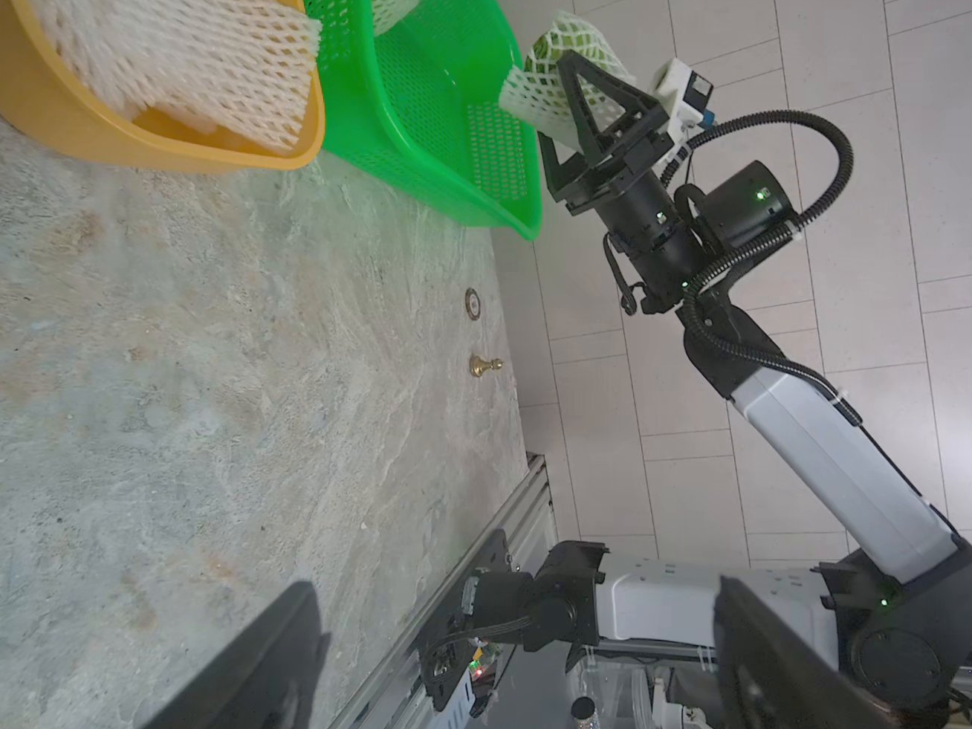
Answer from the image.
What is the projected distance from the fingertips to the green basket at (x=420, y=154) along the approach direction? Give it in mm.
325 millimetres from the fingertips.
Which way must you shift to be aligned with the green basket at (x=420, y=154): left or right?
Easy: left.
